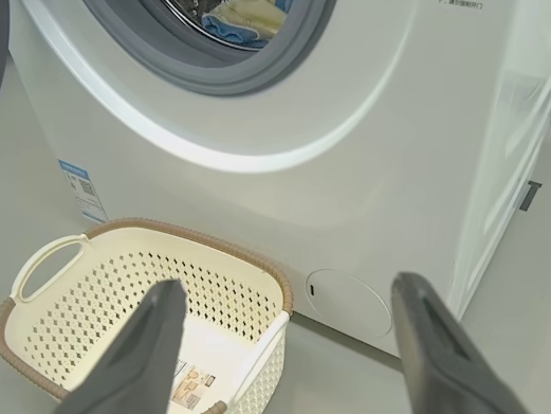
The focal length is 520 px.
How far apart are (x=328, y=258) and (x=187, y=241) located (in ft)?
0.564

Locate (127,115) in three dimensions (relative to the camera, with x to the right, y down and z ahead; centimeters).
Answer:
(-16.8, -10.3, 60.8)

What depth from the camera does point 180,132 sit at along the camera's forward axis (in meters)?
0.588

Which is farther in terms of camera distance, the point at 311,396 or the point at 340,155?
the point at 311,396

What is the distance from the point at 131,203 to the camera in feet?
2.355

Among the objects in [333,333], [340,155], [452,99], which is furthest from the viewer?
[333,333]

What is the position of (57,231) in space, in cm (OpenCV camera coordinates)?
(-35.2, 4.0, 85.9)

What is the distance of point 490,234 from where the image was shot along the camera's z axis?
22.90 inches

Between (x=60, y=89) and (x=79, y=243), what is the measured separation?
0.186m

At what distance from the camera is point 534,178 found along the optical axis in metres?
0.855

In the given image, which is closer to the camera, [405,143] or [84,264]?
[405,143]

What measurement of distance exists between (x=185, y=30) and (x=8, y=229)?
1.673 ft

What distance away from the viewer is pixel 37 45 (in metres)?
0.611

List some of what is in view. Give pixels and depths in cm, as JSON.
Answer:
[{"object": "clothes", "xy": [253, 9], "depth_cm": 66.7}]

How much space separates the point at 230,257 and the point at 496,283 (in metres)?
0.363

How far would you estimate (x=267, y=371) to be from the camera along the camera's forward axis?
20.33 inches

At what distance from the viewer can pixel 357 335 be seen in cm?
60.5

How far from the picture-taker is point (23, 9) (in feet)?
1.904
